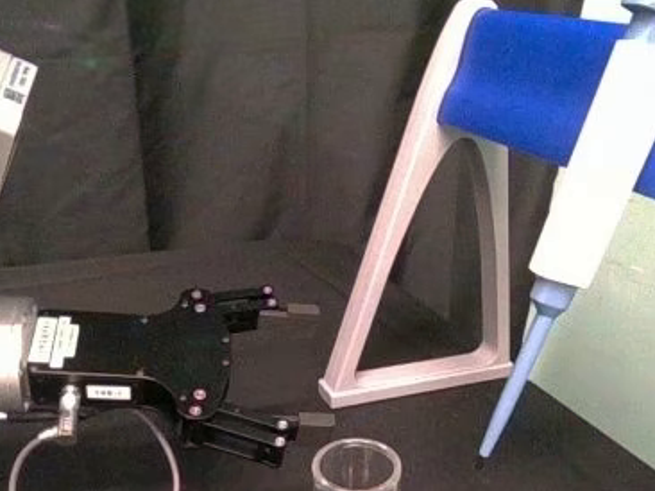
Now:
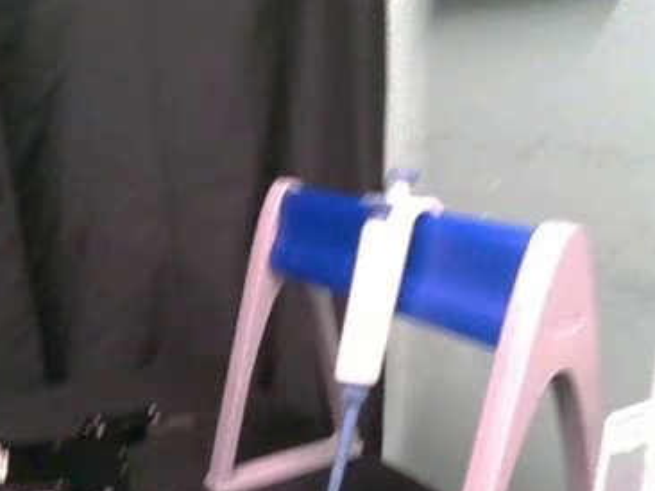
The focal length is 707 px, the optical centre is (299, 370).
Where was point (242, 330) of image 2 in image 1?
[391, 198]
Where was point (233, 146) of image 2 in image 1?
out of view
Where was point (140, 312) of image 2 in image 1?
[260, 176]
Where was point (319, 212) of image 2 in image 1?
[533, 35]
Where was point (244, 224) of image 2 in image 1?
[394, 80]
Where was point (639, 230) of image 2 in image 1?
out of view
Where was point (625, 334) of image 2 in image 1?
out of view
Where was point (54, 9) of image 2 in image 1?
out of view
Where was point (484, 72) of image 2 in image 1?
out of view
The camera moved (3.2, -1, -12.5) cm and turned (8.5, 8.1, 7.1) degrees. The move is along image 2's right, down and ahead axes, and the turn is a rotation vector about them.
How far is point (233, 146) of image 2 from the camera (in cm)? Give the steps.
Same point in image 1: out of view, so can't triangulate
Depth by eye ≈ 89.4 cm
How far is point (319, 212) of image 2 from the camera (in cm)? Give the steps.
Same point in image 1: (533, 35)
Lens distortion: small
Corrected for the turn = (533, 35) rotated by (-8.5, -8.1, -7.1) degrees = (384, 146)
Disparity in y = 146 - 212 = -66 px
Pixels from centre = 146 - 370 = -224 px
Depth = (focal length * move down - pixels from centre * move ahead) / disparity = (707 * (-1) - (-224) * (-12.5)) / (-66) = (-707 - 2800) / (-66) = -3507 / (-66) = 53.1 cm
